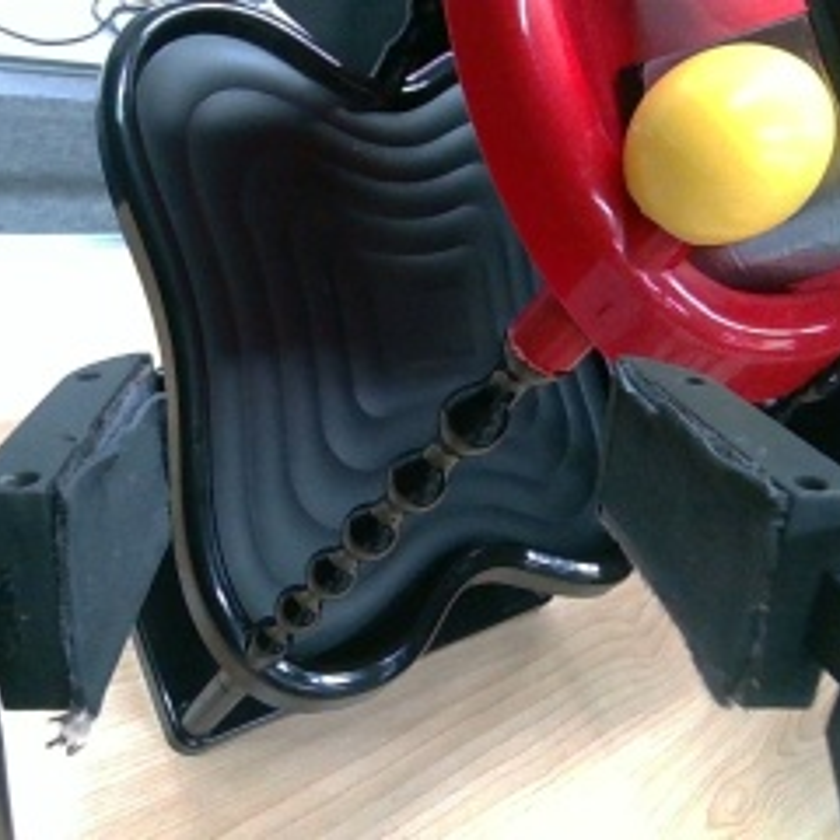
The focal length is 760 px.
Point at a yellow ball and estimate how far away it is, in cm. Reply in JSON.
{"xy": [729, 138], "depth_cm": 11.8}
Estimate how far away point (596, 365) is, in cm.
43.6
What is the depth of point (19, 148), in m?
1.492
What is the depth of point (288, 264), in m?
0.339
